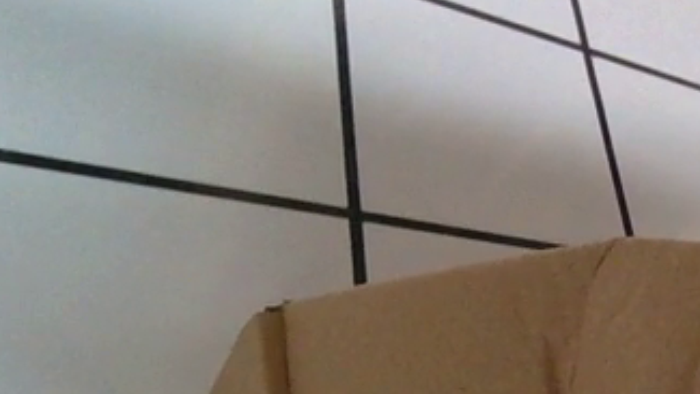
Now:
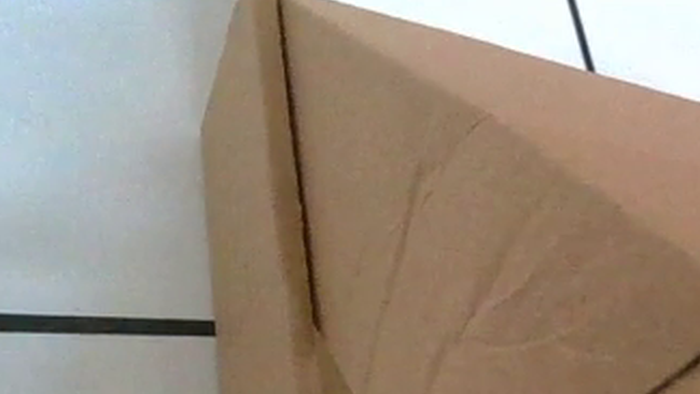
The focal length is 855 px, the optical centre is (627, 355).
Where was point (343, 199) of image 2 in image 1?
out of view
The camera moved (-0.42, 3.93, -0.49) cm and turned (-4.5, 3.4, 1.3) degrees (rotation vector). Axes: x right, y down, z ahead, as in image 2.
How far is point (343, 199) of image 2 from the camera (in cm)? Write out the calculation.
In image 1: out of view, so can't triangulate
Depth by eye ≈ 13.6 cm
